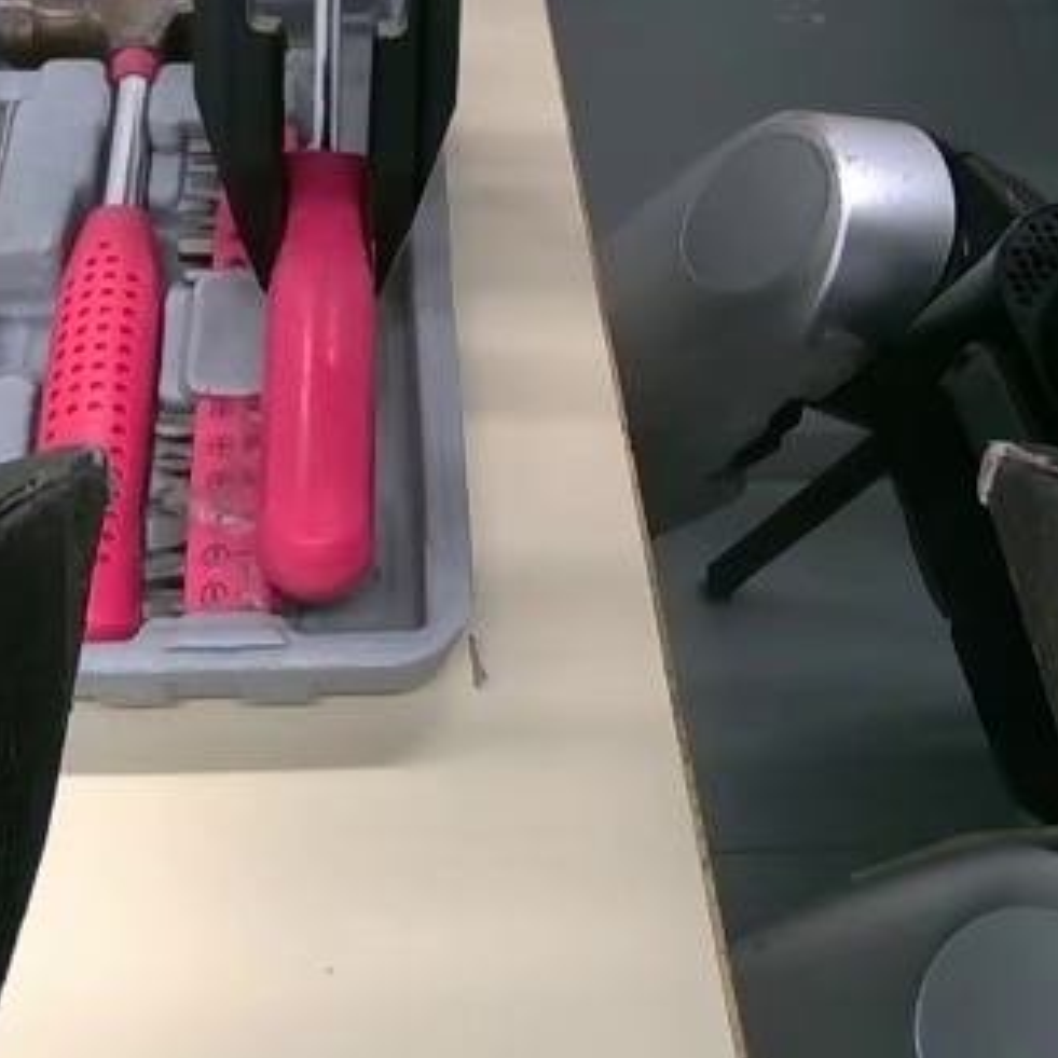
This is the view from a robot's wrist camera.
The screwdriver handle has a width of 20mm.
The screwdriver handle is at a depth of 227mm.
